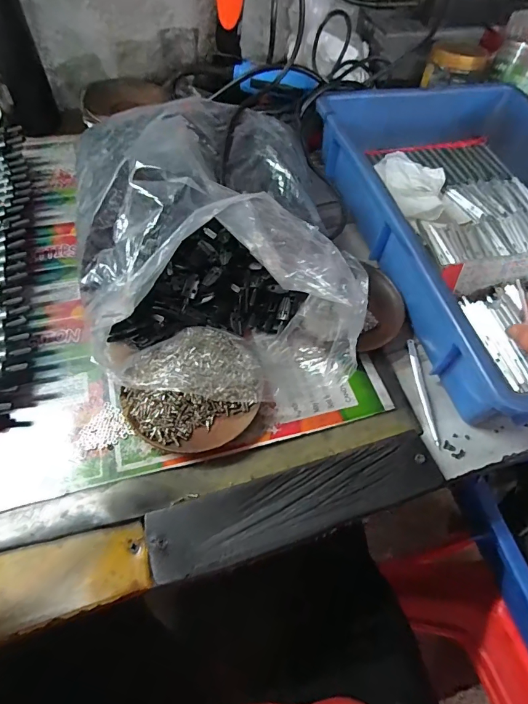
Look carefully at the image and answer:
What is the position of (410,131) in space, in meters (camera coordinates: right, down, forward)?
(0.205, -0.308, 0.559)

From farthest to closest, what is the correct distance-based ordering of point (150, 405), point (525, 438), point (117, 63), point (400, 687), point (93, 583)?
point (117, 63), point (400, 687), point (525, 438), point (150, 405), point (93, 583)

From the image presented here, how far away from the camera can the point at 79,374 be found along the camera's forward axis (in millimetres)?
349

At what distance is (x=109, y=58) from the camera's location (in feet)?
1.77

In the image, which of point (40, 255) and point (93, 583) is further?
point (40, 255)

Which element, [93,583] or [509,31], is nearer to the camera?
[93,583]

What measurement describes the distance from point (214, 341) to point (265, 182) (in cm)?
16.0

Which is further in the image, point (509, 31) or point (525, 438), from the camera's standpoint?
point (509, 31)

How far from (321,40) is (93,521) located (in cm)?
61.4

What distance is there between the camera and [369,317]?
0.39 meters

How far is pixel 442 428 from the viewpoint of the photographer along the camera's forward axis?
35.4cm

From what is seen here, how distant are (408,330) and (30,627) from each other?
1.270ft

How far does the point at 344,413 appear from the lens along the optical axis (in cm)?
35.1

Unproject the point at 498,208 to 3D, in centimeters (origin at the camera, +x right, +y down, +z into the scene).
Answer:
(29.5, -18.0, 50.3)

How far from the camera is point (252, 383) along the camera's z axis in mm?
340

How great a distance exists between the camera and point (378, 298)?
0.40 m

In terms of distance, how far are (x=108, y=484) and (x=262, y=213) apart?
232 millimetres

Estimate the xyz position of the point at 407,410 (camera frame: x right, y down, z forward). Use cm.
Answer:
(12.7, 5.2, 35.7)

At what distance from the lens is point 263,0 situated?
53.4cm

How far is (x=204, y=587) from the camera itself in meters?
0.41

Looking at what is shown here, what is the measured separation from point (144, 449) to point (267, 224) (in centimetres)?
20.0

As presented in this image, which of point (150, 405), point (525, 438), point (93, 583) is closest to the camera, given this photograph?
point (93, 583)

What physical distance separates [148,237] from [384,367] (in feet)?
0.78
